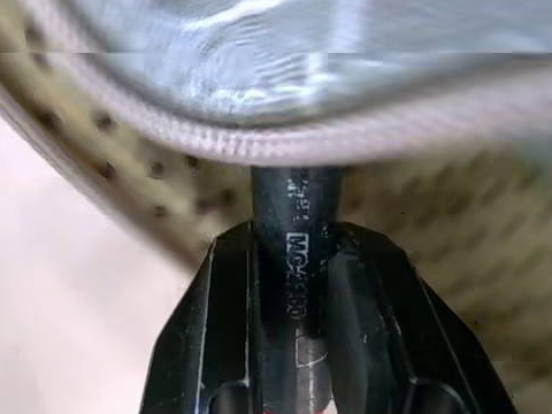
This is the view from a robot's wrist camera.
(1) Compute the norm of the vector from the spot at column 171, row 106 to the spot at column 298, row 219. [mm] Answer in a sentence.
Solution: The 3D distance between the spot at column 171, row 106 and the spot at column 298, row 219 comes to 29 mm.
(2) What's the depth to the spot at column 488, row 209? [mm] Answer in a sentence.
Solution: The distance between the lens and the spot at column 488, row 209 is 125 mm.
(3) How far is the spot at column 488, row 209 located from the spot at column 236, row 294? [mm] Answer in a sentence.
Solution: The 3D distance between the spot at column 488, row 209 and the spot at column 236, row 294 comes to 85 mm.
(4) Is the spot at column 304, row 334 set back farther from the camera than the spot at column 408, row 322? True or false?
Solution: true
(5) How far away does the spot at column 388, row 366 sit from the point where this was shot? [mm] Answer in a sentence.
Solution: Seen from the camera, the spot at column 388, row 366 lies at a depth of 63 mm.
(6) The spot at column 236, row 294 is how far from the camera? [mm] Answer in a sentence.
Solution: From where the picture was taken, the spot at column 236, row 294 is about 69 mm away.
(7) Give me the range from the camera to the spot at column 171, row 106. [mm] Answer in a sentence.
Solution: The range from the camera to the spot at column 171, row 106 is 76 mm.
